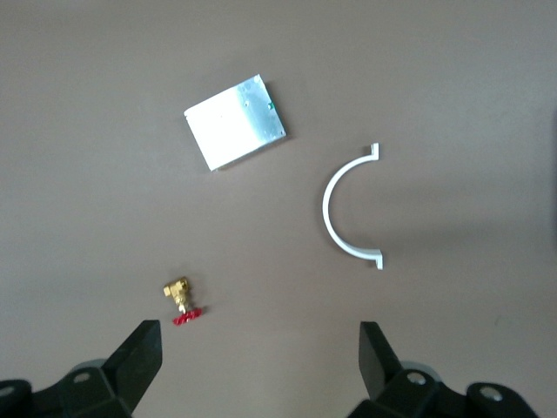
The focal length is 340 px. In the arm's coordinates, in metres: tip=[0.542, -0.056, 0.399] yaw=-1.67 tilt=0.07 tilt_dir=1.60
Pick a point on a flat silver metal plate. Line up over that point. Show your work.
Flat silver metal plate: pixel (236, 131)
Spot straight below the gripper: (291, 226)
Offset right in the image ≈ -0.080 m
Offset up in the image ≈ 0.153 m
Image right, in the arm's axes = (cos(yaw), sin(yaw)) = (cos(-1.67), sin(-1.67)) = (-0.099, -0.995)
Image up, in the arm's axes = (-sin(yaw), cos(yaw)) = (0.995, -0.099)
Move = offset right · image right + offset up · image up = -0.080 · (-0.099, -0.995) + 0.153 · (0.995, -0.099) = (0.160, 0.064) m
New position = tip + move = (0.542, -0.056) + (0.160, 0.064) = (0.702, 0.008) m
Distance to move = √(0.160² + 0.064²) = 0.172 m
Already lined up (within 0.02 m)? 0.172 ≥ 0.02, so no
